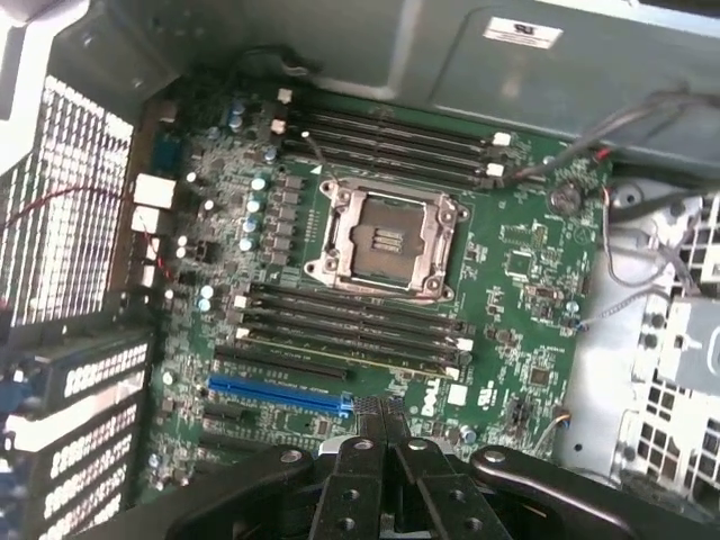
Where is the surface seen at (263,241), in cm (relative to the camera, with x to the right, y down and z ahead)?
(-6.5, -2.3, 30.3)

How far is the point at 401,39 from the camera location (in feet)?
0.734

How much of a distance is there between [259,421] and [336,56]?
24.3cm

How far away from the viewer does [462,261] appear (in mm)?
306

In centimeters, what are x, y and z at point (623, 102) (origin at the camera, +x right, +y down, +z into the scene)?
(14.5, -9.5, 24.0)

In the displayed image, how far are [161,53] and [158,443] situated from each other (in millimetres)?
249

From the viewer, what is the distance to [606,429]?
325 millimetres

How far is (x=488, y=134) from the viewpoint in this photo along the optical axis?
29.8 centimetres

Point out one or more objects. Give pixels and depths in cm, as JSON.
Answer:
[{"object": "green motherboard", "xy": [506, 291], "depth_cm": 30.7}]

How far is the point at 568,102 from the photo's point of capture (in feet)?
0.835

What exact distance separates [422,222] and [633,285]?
0.156 meters

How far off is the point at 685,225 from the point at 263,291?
305 mm

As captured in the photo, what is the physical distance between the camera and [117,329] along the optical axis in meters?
0.273

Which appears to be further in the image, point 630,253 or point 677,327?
point 630,253

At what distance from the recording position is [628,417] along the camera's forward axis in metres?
0.325

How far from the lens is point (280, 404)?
0.307 metres

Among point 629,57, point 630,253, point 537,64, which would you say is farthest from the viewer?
point 630,253
